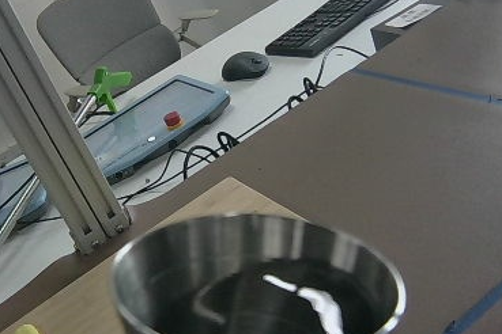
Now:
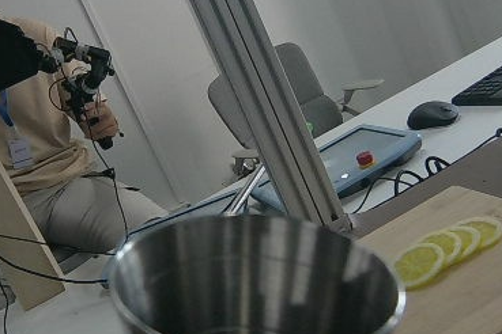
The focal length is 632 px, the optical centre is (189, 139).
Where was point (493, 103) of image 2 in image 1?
[300, 55]
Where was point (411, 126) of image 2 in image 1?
[224, 78]
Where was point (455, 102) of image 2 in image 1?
[267, 51]
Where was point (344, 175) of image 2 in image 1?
[151, 138]
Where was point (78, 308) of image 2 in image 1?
out of view
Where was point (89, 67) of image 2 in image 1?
out of view
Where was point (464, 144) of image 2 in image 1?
[269, 102]
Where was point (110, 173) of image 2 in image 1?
out of view
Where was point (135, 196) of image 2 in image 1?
out of view
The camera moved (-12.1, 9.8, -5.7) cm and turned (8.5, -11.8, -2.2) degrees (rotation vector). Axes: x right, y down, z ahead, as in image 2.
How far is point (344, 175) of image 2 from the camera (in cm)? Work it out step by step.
Match in image 1: (151, 138)
Lens distortion: small
Corrected for the turn = (151, 138) rotated by (-8.5, 11.8, 2.2) degrees = (281, 234)
Parallax in x = 281 - 344 = -63 px
Pixels from centre = 281 - 189 = 92 px
Depth = (focal length * move right - pixels from centre * move ahead) / parallax = (632 * (-12.1) - 92 * (-5.7)) / (-63) = (-7647.2 - (-524.4)) / (-63) = -7122.8 / (-63) = 113.1 cm
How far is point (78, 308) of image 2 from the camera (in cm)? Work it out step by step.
Match in image 1: out of view, so can't triangulate
Depth ≈ 119.6 cm
